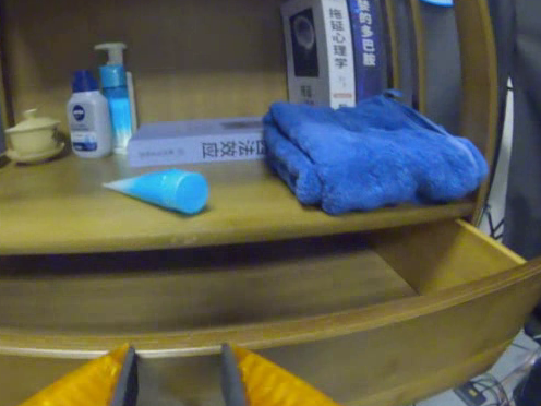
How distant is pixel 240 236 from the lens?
0.250 metres

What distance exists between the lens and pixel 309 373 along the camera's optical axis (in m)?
0.162

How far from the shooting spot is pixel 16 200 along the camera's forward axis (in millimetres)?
303

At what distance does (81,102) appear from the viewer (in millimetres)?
430

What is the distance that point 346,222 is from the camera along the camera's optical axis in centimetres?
26.6

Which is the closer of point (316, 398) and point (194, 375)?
point (316, 398)

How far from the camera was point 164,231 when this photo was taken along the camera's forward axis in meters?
0.243

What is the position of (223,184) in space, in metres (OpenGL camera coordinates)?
(-0.044, 0.020, -0.335)

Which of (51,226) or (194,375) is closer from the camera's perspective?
(194,375)

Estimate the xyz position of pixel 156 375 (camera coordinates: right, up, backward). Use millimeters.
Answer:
(-46, -87, -133)

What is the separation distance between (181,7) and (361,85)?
1.094 ft

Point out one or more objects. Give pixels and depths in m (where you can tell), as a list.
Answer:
- tube (163,190): 0.263 m
- open drawer (176,320)
- countertop (45,216): 0.266 m
- towel (370,154): 0.260 m

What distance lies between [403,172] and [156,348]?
21.9 centimetres

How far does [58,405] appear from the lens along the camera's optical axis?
77mm

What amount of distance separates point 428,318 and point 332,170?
0.132 meters

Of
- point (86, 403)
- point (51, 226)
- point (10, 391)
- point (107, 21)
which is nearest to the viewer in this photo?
point (86, 403)

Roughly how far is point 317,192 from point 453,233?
6.37 inches

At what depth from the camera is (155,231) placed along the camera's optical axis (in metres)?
0.243
